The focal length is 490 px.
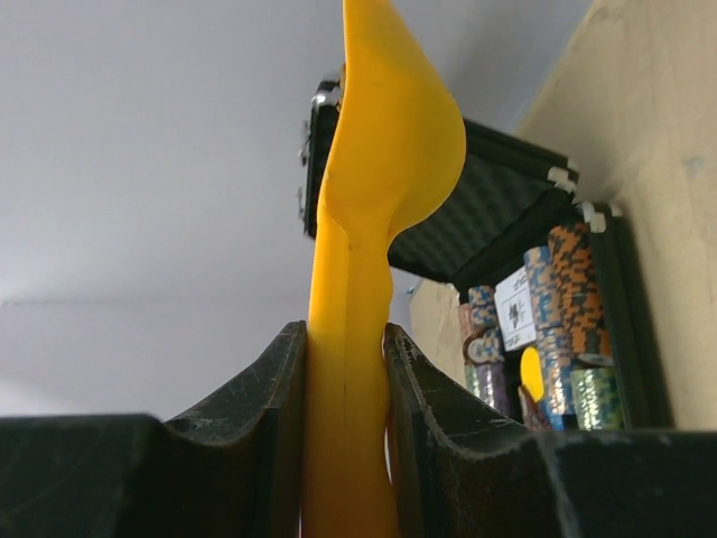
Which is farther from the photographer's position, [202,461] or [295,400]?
[295,400]

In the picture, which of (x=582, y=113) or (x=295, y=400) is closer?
(x=295, y=400)

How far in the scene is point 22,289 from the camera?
942mm

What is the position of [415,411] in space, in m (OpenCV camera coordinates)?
(0.010, 0.025, 0.083)

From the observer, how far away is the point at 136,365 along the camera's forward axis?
0.994m

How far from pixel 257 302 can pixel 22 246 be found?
1.501 ft

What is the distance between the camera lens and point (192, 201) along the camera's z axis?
0.702m

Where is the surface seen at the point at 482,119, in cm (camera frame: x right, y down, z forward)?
(14.3, -17.2, 56.5)

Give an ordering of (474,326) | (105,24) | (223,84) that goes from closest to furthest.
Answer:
1. (105,24)
2. (223,84)
3. (474,326)

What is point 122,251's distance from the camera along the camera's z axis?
2.722ft

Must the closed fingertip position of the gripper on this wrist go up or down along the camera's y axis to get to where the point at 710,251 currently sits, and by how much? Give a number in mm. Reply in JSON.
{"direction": "up", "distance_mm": 38}

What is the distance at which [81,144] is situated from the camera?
22.51 inches

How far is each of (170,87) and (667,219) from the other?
46.6 cm

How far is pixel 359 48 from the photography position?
0.495 feet

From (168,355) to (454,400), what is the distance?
3.366ft

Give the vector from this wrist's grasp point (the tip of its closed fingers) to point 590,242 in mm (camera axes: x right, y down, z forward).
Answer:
(170, -47, 200)

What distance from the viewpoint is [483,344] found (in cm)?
54.7

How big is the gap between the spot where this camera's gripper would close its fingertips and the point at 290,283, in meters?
0.877

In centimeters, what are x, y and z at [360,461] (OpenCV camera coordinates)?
(0.0, 4.5, 11.2)

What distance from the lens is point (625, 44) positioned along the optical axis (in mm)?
361

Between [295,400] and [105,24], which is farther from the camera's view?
[105,24]

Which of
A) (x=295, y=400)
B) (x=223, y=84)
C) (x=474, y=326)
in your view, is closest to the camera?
(x=295, y=400)

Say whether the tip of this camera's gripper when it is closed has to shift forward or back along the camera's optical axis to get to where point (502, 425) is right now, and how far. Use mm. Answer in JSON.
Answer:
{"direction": "back", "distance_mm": 70}

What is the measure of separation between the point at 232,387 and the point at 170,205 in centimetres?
67.1

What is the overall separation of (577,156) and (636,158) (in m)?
0.077

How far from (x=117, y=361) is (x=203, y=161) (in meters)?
0.579

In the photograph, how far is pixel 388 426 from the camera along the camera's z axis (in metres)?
0.119
